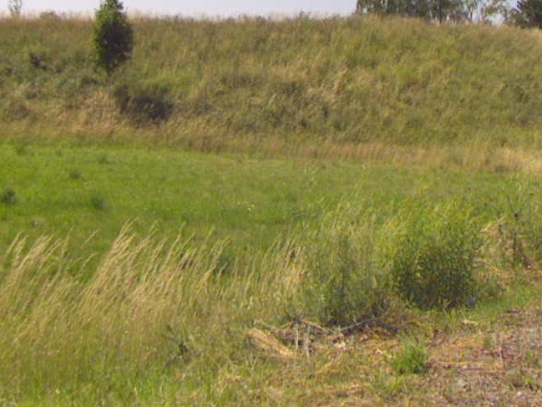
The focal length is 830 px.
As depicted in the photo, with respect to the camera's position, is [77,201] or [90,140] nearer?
[77,201]

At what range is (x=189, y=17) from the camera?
46.3 meters

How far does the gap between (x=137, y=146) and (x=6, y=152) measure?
19.4ft

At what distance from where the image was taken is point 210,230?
57.4 ft

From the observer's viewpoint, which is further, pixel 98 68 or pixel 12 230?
pixel 98 68

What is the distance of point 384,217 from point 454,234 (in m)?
2.47

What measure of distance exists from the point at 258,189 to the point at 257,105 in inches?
636

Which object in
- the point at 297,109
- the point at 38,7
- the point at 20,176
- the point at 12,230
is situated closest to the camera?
the point at 12,230

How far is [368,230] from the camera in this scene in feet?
58.6

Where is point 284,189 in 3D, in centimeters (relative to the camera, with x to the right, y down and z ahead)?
(38, -40, 2397)

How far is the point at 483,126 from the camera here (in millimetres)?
41122

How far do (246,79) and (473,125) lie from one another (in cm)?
1151

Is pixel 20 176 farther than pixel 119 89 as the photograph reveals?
No

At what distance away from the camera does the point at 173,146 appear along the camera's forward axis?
37.2 meters

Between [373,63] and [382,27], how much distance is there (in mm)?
3924

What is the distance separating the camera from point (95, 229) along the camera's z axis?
55.6 ft

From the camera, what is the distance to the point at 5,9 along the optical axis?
46.0m

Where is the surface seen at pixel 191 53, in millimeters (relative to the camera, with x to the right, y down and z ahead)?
(-4212, -7614, 43250)

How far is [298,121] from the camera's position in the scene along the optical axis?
129 feet

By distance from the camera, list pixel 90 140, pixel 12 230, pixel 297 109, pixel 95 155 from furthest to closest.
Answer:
pixel 297 109 → pixel 90 140 → pixel 95 155 → pixel 12 230

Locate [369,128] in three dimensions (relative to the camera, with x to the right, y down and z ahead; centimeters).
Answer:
(471, -346, 3971)

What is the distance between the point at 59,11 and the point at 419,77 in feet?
66.9

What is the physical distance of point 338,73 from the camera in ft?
137
